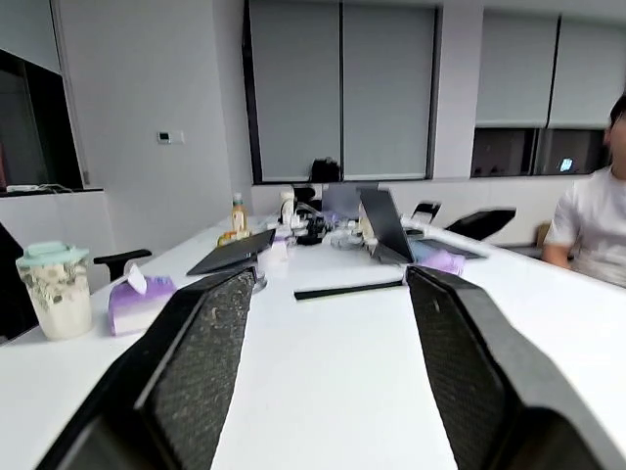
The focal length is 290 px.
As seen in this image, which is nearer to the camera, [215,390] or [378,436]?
[215,390]

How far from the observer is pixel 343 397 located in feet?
1.131

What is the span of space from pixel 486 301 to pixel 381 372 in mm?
349

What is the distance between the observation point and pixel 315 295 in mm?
645

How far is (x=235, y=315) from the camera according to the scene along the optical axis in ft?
0.282

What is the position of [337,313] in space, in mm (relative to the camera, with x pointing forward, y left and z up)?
(555, -28, -110)

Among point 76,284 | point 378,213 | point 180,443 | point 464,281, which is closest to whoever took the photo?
point 180,443

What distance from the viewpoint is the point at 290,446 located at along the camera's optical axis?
28.2 centimetres

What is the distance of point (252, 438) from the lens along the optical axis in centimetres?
29.2

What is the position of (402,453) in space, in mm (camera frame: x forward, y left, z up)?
(271, -72, -181)

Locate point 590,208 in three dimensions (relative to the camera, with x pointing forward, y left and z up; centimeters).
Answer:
(101.7, -91.6, 16.1)

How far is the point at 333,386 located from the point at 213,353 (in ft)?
1.060

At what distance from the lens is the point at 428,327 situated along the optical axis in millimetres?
84

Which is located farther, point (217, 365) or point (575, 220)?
point (575, 220)

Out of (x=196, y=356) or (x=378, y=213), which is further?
(x=378, y=213)

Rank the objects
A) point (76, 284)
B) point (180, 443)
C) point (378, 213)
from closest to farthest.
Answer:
point (180, 443), point (76, 284), point (378, 213)

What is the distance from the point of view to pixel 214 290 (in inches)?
2.93

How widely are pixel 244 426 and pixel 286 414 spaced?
0.044 metres

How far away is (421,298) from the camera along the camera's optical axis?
0.297 feet

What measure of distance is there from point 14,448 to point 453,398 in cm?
41.9

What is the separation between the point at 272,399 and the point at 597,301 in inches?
25.13

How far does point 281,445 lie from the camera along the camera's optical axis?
0.929 feet

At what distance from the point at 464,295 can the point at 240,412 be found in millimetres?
325
